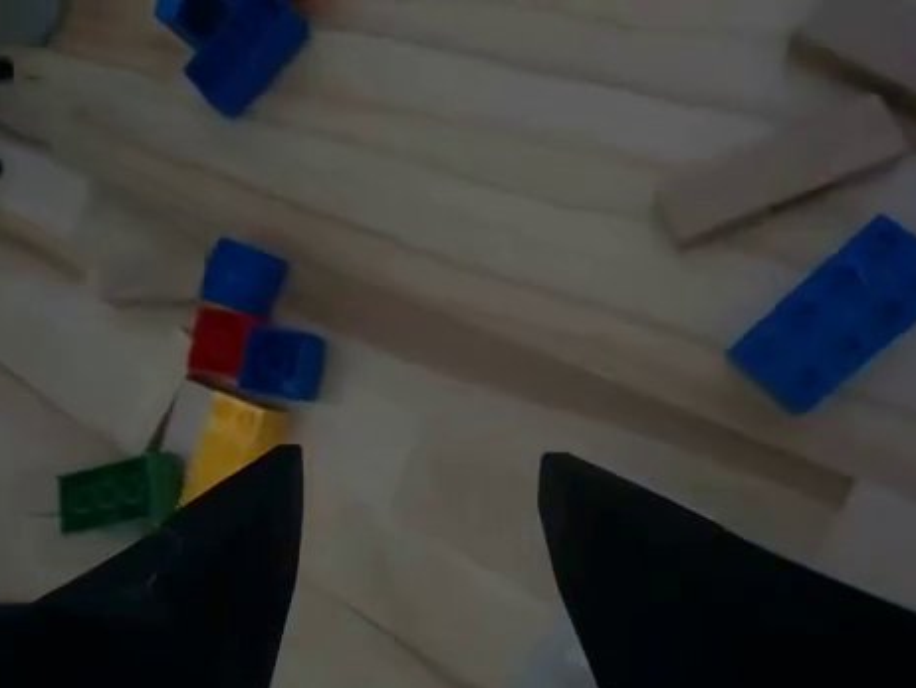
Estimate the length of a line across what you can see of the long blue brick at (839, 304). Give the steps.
Real size: about 3.2 cm
Opposite edges: (812, 274), (879, 350)
Size in pixels = sqrt((879 - 812)^2 + (350 - 274)^2) = 101 px
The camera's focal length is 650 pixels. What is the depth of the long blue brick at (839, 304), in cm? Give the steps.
Distance = focal length * real size / size in pixels = 650 * 3.2 / 101 = 20.6 cm
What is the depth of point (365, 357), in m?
0.307
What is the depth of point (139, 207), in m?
0.385
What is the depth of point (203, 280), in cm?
33.0
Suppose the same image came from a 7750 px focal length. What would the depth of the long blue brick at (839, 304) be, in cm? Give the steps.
Distance = focal length * real size / size in pixels = 7750 * 3.2 / 101 = 245.5 cm
